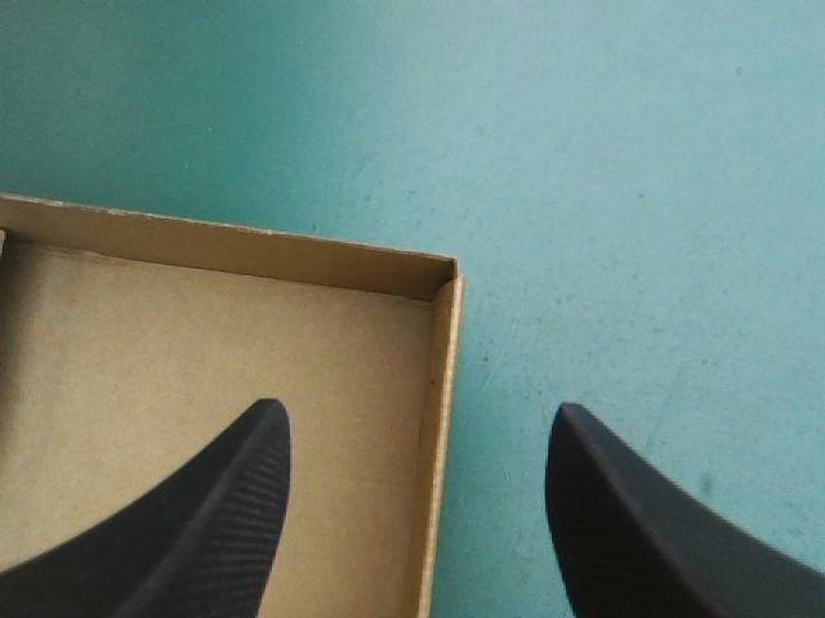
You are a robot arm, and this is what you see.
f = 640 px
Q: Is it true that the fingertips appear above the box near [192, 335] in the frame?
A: No.
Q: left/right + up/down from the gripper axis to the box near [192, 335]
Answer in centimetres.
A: Go 11.1 cm left and 6.6 cm down.
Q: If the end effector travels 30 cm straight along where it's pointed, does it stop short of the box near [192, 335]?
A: no
